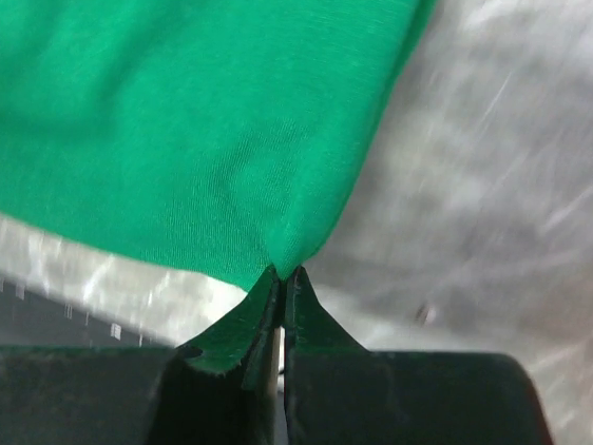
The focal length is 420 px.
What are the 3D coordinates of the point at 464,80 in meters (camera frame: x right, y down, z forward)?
(0.048, -0.040, 0.117)

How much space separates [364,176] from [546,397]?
0.395 feet

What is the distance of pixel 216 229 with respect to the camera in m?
0.142

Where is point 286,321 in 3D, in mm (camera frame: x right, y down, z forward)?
(-2, 23, 95)

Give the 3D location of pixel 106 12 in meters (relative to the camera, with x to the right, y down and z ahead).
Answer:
(-0.056, -0.061, 0.121)

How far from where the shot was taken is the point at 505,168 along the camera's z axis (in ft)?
0.413

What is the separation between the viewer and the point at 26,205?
159 millimetres

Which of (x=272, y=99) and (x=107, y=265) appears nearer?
(x=272, y=99)

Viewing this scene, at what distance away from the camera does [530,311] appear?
14.8 cm

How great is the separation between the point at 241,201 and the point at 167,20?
5.7 cm

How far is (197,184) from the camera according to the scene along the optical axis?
137 mm

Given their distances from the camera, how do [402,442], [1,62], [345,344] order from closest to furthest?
1. [402,442]
2. [345,344]
3. [1,62]

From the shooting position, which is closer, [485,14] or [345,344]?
[345,344]

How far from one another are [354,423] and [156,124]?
12.1 centimetres

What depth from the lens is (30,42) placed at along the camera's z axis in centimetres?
12.9

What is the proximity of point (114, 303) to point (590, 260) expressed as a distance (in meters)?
0.195

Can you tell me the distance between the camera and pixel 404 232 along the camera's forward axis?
0.473 ft

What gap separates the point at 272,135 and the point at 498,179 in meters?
0.071

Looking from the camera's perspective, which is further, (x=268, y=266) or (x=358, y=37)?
(x=268, y=266)

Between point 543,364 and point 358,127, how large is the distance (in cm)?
12.1

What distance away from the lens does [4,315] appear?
0.217 meters

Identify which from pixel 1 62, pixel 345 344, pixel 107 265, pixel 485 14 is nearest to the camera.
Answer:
pixel 345 344

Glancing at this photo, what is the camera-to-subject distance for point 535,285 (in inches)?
5.62
